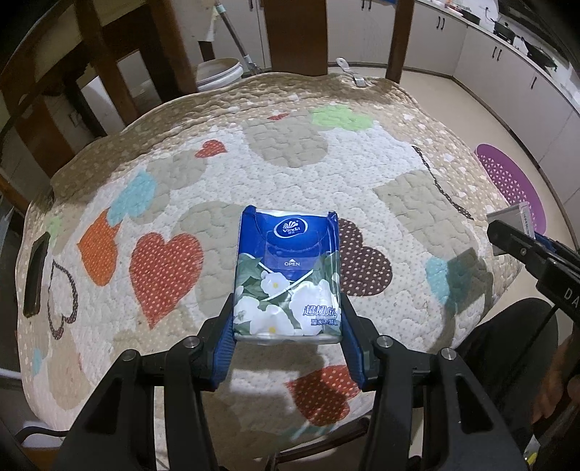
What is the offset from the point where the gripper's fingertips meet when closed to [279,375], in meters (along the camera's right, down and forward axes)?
(-0.007, 0.067, 0.016)

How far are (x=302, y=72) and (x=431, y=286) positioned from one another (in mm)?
349

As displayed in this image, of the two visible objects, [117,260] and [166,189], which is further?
[166,189]

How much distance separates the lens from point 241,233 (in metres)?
0.112

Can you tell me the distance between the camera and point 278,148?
0.822 ft

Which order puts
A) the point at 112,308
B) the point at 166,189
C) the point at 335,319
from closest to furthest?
1. the point at 335,319
2. the point at 112,308
3. the point at 166,189

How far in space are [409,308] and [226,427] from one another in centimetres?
18.1

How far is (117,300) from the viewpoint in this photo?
0.176 m

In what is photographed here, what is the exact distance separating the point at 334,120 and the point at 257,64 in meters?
1.365

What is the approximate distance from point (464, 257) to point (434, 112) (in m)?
1.381

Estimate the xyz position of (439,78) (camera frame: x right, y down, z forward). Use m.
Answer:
(1.423, -1.546, 1.309)

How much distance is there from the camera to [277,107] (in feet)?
0.983

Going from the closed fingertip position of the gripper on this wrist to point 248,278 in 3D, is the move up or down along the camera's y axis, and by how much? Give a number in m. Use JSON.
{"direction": "up", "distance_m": 0.018}

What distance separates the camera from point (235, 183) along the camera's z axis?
228mm

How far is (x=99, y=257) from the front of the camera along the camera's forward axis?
0.662 feet

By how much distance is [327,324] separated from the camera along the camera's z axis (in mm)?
91

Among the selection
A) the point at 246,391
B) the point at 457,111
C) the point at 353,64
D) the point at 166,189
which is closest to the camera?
the point at 246,391

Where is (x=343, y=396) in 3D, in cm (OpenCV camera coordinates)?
(4.4, 12.3, 14.2)

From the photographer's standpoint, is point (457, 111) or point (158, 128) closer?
point (158, 128)

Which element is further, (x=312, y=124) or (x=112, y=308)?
(x=312, y=124)

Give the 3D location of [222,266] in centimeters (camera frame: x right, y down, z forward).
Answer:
(-5.7, 2.2, 18.6)

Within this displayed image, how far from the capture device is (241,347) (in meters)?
0.155

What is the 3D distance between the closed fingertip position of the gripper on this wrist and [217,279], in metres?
0.078

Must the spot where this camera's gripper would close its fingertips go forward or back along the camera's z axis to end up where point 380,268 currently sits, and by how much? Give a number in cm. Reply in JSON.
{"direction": "forward", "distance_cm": 4.5}

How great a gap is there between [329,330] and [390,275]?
107 mm

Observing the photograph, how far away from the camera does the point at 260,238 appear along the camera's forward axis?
11.0cm

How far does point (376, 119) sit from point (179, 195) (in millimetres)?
282
